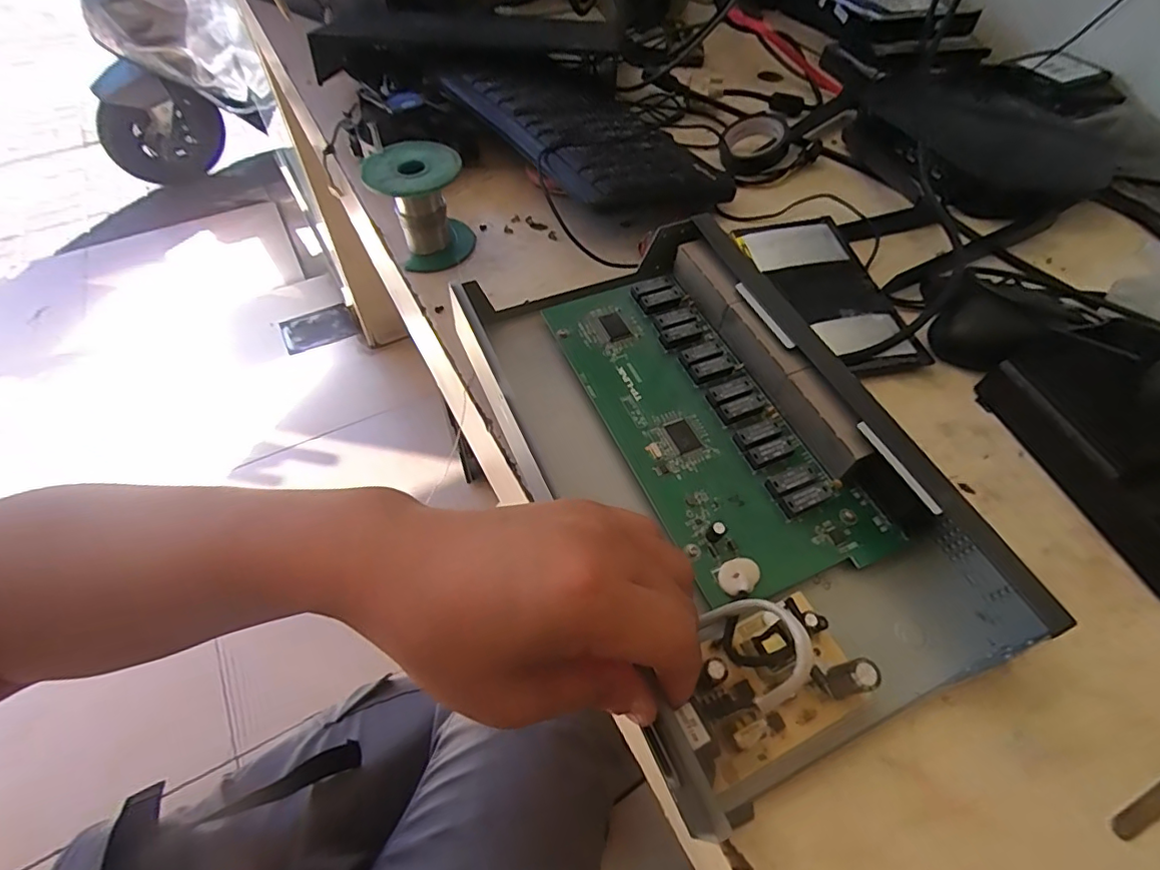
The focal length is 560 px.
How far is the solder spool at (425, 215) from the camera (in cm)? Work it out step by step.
Opposite edges: (398, 142), (458, 264)
Actual size ≈ 10.3 cm
Size in pixels = √((458 − 398)² + (264 − 142)²) = 136 px
Depth = focal length × actual size / size in pixels = 560 × 10.3 / 136 = 42.4 cm
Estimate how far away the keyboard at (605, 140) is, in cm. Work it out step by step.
Opposite edges: (439, 76), (735, 192)
Actual size ≈ 28.1 cm
Size in pixels = √((735 − 439)² + (192 − 76)²) = 318 px
Depth = focal length × actual size / size in pixels = 560 × 28.1 / 318 = 49.5 cm
